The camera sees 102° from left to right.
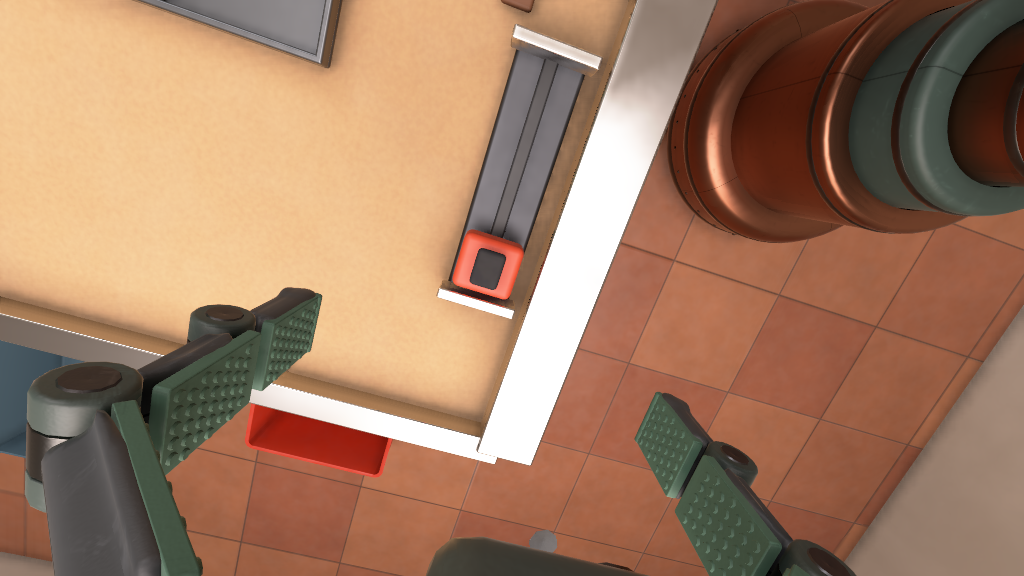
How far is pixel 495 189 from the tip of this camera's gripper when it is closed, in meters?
0.226

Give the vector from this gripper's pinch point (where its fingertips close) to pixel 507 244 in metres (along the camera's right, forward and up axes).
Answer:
(0.006, 0.175, 0.070)

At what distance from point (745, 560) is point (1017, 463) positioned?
1783 mm

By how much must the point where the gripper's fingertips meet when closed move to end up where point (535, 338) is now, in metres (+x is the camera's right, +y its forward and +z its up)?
(0.031, 0.214, -0.013)

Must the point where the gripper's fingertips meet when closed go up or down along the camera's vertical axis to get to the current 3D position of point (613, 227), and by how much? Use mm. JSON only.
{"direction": "up", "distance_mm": 85}

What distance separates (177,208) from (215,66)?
0.127m

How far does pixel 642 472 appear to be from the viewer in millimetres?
1389

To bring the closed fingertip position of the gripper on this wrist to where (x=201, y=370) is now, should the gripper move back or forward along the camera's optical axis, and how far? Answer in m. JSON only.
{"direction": "back", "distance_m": 0.073}

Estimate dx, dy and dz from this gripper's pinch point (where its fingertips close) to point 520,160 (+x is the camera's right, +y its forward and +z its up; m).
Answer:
(0.017, 0.180, 0.141)

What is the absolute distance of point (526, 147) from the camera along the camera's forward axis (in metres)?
0.346

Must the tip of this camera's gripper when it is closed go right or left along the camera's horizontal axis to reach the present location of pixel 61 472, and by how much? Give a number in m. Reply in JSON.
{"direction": "left", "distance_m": 0.068}

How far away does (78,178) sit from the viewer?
359 mm

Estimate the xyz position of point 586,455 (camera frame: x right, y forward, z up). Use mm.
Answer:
(245, 1362, -550)

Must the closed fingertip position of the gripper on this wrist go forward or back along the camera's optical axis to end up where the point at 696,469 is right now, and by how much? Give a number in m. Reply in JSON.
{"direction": "back", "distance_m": 0.033}

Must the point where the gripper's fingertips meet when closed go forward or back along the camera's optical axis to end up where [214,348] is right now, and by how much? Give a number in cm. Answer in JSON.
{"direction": "back", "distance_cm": 6.4}

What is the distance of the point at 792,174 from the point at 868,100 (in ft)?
0.503

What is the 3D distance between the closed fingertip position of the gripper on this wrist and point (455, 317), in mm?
241

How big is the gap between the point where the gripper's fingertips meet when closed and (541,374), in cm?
23.2

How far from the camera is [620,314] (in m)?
1.226

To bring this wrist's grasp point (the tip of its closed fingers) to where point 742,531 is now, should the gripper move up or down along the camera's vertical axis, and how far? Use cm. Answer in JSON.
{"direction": "down", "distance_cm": 3.2}
